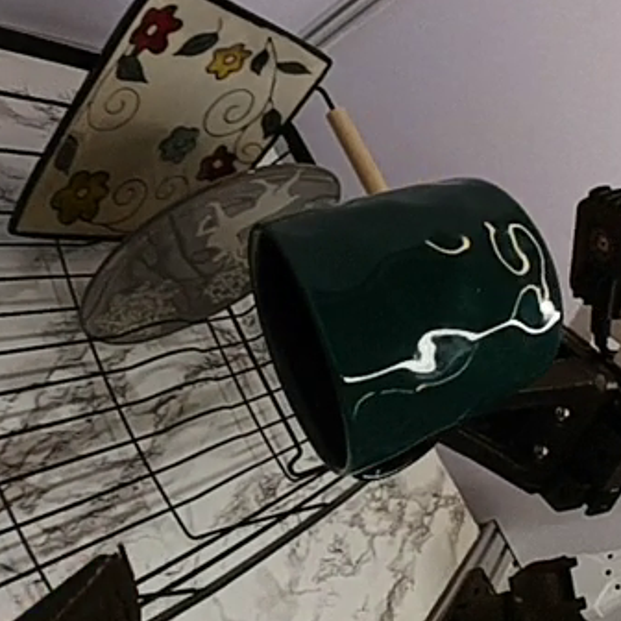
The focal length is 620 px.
Q1. If the robot grabbed at the view's centre and missed the floral plate at (172,100), on which side of the floral plate at (172,100) did that attempt land, right or left?
A1. Right

Q2. If you were aiming the camera, would you swing it left or right to put the grey plate at (200,250) dead centre?
A2. Left

Q3. If something struck the floral plate at (172,100) on its right as seen in the photo, would the floral plate at (172,100) move toward the middle or the edge of the frame?
A3. The edge

Q4. Which direction, left or right, would you tug the lifted mug at (413,315) to get it nearer the middle of the image?
A4. Left

